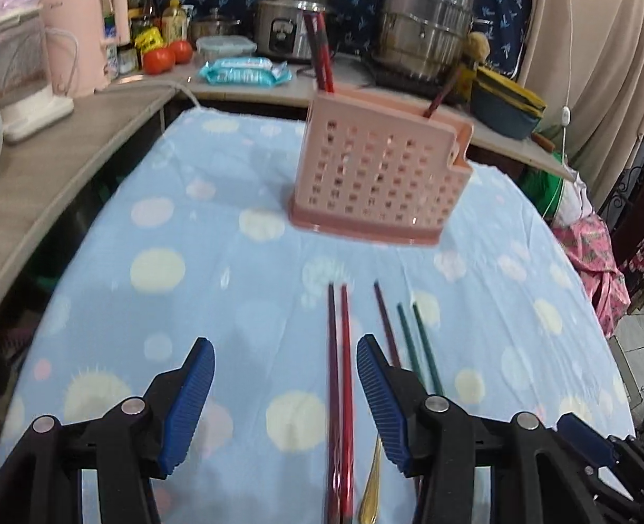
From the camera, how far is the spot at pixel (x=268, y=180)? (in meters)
Looks like 0.393 meters.

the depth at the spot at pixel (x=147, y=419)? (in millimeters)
Maybe 66 millimeters.

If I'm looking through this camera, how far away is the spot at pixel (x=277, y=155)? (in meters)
About 0.441 meters.

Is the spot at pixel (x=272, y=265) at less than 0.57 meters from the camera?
Yes

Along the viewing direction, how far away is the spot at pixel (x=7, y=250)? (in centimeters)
About 18.8 centimeters from the camera.

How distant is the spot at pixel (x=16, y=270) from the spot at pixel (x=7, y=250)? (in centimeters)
Straight line: 2.3 centimeters.

